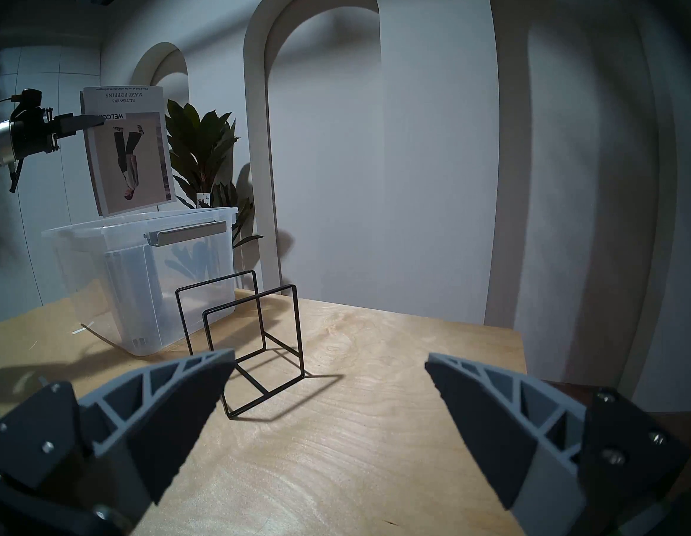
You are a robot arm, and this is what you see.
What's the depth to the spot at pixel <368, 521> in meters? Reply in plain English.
Relative to the camera, the spot at pixel <368, 521> sits at a depth of 0.2 m.
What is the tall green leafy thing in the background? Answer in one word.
Plant
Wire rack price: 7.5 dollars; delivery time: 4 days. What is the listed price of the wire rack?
The wire rack is listed at 7.5 dollars.
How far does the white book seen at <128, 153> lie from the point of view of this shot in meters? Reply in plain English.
In this image, the depth of the white book seen at <128, 153> is roughly 0.5 m.
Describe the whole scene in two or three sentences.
A light wooden table holds a black wire rack and a clear plastic bin with a grey latch, while a robotic gripper's two dark fingers reach in from the bottom corners. Another gripper at the left is next to a book or magazine with a figure on its cover, seen upside down above the bin. Behind them are a leafy plant and a pale wall with arched recesses.
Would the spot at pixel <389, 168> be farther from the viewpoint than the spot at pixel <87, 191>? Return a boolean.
false
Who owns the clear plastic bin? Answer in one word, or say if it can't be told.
Unknown
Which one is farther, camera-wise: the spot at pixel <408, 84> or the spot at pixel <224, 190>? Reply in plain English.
Of the spot at pixel <408, 84> and the spot at pixel <224, 190>, the one with the larger depth is the spot at pixel <224, 190>.
